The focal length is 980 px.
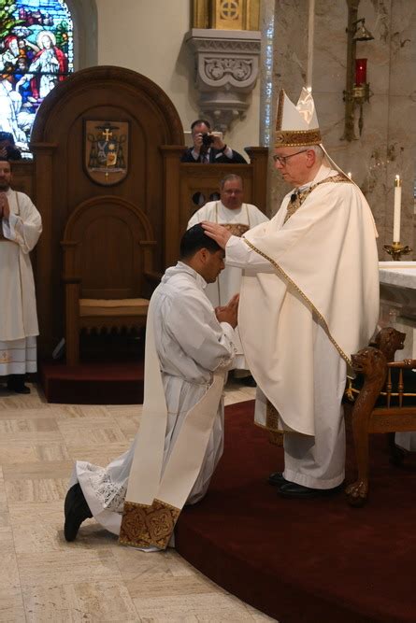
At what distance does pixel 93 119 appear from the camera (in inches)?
316

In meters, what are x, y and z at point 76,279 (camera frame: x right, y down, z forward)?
(-0.99, -0.24, 7.36)

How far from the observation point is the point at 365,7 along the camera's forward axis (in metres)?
7.66

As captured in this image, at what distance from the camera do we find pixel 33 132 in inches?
312

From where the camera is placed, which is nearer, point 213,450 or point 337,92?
point 213,450

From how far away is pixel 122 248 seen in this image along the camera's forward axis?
26.5ft

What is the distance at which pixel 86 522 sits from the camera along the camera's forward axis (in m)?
4.37

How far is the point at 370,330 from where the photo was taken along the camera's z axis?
4.27 m

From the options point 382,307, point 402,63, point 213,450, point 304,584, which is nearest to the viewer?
point 304,584

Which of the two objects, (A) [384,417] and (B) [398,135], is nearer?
(A) [384,417]

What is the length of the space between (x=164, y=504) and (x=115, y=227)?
14.4ft

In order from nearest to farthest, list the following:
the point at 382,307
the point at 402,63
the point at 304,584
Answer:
the point at 304,584 → the point at 382,307 → the point at 402,63

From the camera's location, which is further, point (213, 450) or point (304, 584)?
point (213, 450)

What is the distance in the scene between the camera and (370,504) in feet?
13.6

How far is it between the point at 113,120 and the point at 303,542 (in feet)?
16.9

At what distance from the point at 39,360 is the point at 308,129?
4.30 meters

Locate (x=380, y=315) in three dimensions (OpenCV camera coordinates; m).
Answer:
(1.21, 0.03, 6.85)

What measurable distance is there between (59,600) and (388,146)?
5.33 m

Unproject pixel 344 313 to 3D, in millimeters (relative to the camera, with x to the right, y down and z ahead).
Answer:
(579, 8, 4141)

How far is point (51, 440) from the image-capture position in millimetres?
5914

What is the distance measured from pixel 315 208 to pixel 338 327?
0.52 meters

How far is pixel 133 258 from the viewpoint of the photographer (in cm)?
810

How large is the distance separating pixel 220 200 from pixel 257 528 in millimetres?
4298
